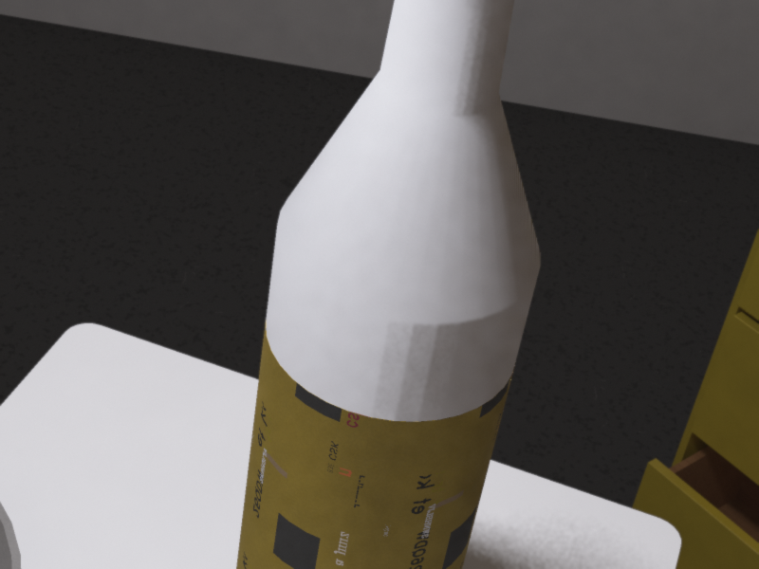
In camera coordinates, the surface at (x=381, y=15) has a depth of 261 centimetres.
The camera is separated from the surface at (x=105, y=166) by 235 centimetres.
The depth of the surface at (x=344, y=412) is 41 centimetres.
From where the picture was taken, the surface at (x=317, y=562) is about 45 centimetres away.
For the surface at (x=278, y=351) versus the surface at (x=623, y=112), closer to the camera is the surface at (x=278, y=351).
